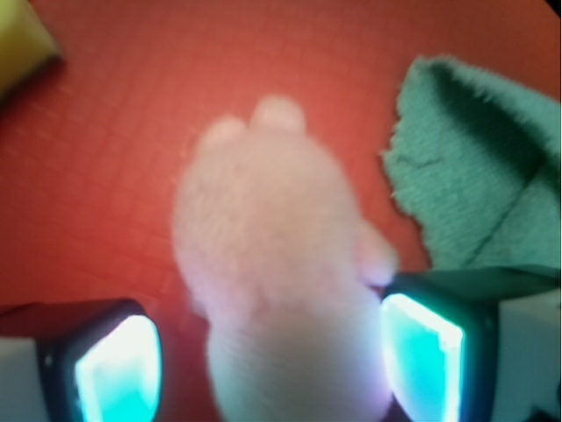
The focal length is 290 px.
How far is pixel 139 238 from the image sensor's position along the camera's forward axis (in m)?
0.083

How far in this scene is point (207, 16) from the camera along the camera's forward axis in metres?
0.095

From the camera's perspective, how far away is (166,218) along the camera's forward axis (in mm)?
84

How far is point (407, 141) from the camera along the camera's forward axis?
9.0 centimetres

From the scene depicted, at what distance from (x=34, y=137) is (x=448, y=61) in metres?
0.132

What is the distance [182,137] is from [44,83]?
0.170 ft

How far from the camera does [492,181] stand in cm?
8.8

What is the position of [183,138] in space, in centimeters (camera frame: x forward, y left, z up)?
(8.8, 2.5, 2.3)

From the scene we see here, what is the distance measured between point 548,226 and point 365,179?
57 mm

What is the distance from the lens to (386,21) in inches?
3.87

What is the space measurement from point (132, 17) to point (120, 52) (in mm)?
15

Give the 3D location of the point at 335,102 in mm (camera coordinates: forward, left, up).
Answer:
(93, -22, 36)

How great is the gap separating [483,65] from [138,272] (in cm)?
13.7

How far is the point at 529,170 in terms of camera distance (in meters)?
0.085

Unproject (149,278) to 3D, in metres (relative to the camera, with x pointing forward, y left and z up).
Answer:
(0.082, 0.033, -0.018)

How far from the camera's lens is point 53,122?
0.087 meters

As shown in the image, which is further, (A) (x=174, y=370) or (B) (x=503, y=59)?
(B) (x=503, y=59)

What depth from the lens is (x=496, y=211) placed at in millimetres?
87

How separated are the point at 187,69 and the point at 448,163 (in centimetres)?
8.9

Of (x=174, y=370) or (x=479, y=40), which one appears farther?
(x=479, y=40)
